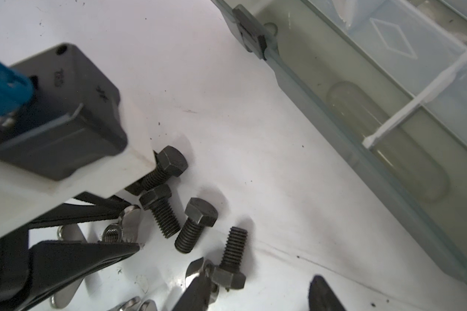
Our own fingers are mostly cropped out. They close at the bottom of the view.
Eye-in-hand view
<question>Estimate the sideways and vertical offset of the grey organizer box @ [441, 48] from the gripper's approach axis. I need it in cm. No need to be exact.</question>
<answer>It's 10 cm right and 7 cm up.</answer>
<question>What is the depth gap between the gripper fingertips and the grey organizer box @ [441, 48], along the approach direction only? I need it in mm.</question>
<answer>I'd say 70 mm.</answer>
